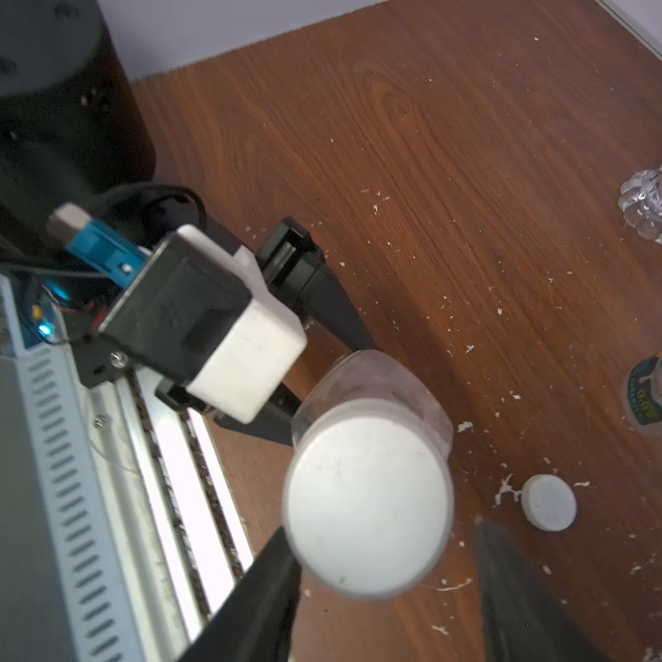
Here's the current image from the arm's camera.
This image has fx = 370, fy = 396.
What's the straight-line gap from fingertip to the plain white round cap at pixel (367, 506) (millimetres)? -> 23 mm
